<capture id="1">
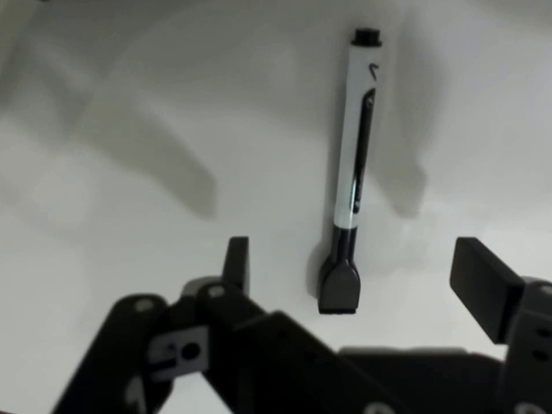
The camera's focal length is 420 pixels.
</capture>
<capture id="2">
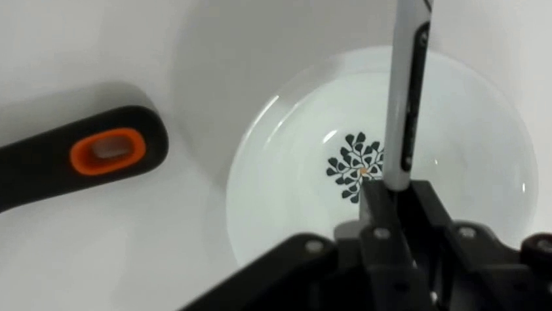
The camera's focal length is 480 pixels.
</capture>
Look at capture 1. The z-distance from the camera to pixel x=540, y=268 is 204 mm.
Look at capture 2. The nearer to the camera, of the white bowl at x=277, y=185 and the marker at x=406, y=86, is the marker.
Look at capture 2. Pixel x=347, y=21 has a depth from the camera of 260 mm.
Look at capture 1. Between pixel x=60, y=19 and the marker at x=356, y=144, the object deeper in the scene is the marker at x=356, y=144.
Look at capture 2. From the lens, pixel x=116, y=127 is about 249 mm away.
